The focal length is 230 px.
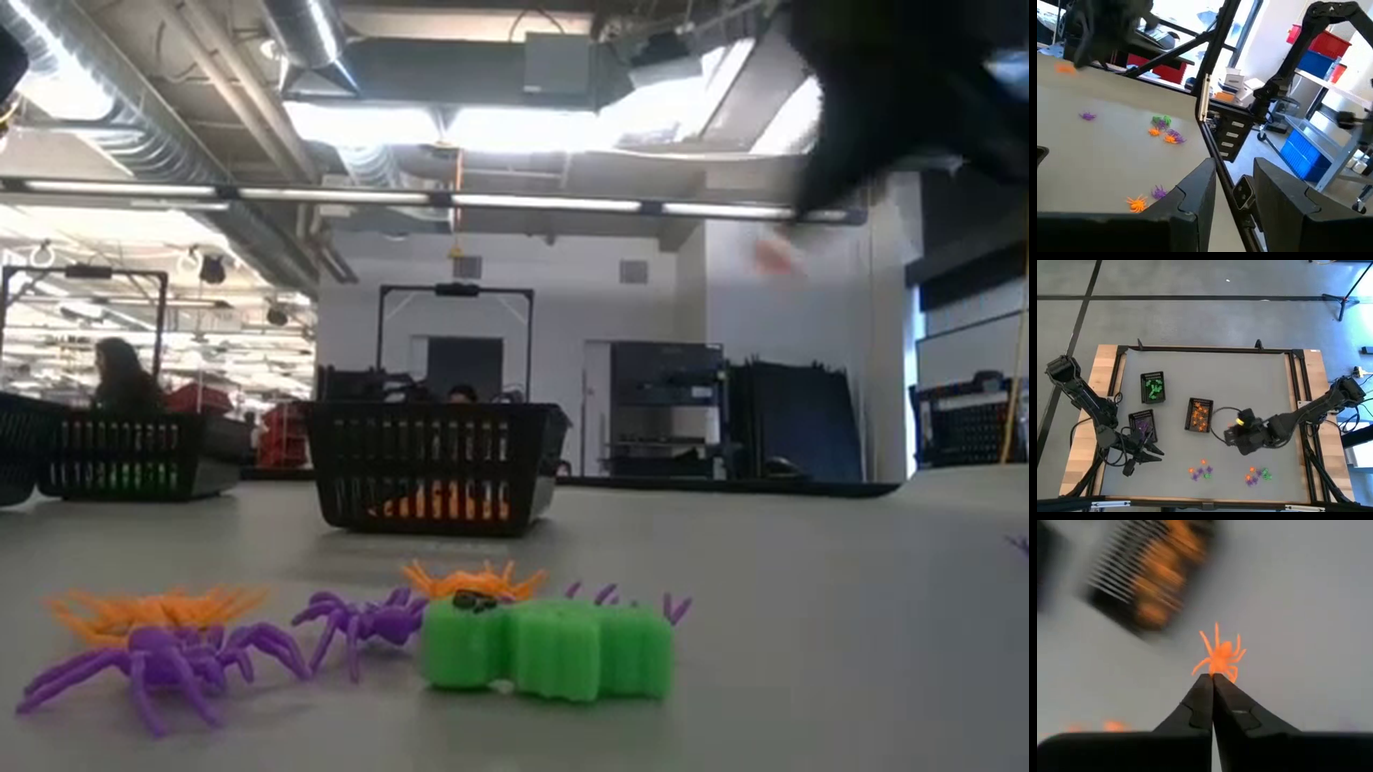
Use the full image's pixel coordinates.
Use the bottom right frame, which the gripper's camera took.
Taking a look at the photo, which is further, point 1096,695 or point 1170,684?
point 1096,695

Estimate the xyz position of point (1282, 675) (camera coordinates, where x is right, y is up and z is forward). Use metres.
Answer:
(0.073, -0.027, 0.216)

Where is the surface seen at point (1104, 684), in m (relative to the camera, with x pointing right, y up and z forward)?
(-0.131, -0.050, 0.287)

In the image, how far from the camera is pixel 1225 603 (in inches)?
9.72

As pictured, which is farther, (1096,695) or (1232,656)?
(1096,695)

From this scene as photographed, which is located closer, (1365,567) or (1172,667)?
(1365,567)

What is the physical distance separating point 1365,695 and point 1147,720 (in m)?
0.214

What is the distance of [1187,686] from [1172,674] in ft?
0.077

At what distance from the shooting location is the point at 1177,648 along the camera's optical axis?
0.258m

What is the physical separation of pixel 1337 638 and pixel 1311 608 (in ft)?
0.113

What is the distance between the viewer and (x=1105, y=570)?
0.239m

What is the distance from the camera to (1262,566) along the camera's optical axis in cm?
23.9

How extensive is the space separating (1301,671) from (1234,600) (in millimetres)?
97

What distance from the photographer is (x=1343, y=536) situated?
0.216 m

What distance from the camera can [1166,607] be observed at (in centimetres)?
25.7

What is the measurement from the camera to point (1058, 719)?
305mm

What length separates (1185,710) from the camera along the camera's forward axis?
0.067 meters

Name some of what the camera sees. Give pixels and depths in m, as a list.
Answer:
- orange spider (1219, 657): 0.239 m
